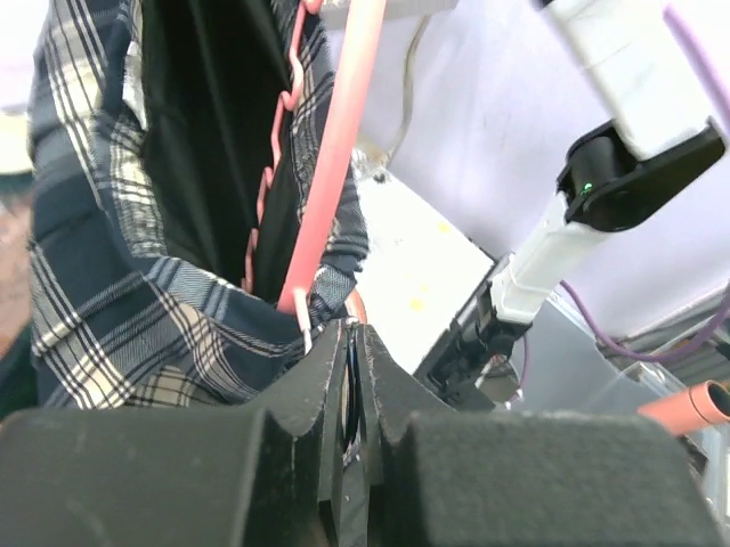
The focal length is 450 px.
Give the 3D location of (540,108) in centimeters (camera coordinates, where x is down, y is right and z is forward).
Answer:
(-28.6, 31.2, 75.2)

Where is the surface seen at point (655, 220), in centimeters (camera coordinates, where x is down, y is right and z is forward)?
(-9.6, 50.1, 74.1)

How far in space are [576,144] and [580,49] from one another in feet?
0.472

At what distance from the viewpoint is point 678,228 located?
72.7 centimetres

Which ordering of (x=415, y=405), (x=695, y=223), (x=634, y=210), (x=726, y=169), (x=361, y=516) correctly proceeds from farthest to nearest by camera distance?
(x=695, y=223) → (x=726, y=169) → (x=361, y=516) → (x=634, y=210) → (x=415, y=405)

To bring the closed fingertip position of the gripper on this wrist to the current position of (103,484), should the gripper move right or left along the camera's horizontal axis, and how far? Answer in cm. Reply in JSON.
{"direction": "left", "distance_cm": 1.6}

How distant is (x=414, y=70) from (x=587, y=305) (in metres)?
0.578

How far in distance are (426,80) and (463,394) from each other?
572 millimetres

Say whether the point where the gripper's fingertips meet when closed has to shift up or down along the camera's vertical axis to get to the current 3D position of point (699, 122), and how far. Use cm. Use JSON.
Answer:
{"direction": "up", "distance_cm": 14.0}

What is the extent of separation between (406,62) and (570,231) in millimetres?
453

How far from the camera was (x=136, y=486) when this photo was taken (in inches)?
1.19

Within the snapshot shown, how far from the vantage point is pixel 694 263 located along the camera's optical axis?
0.744 m

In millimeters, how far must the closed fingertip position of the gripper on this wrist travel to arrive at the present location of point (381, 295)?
600

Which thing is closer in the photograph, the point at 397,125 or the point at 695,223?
the point at 695,223

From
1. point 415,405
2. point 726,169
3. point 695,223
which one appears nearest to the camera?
point 415,405

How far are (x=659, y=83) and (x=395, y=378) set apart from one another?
14.54 inches

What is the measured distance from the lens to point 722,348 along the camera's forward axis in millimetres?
997

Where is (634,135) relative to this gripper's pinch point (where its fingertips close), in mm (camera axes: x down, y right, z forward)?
(-137, 234, 220)

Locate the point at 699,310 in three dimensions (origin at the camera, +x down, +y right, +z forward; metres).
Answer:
(0.057, 0.594, 0.763)

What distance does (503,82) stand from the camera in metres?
0.762

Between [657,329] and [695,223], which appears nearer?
[695,223]

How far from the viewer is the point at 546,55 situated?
70.3 centimetres

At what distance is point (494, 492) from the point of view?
0.030 m

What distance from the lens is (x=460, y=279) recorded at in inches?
33.21

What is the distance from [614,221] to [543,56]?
40.7 cm

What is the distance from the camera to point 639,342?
2.804 ft

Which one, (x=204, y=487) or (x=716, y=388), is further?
(x=716, y=388)
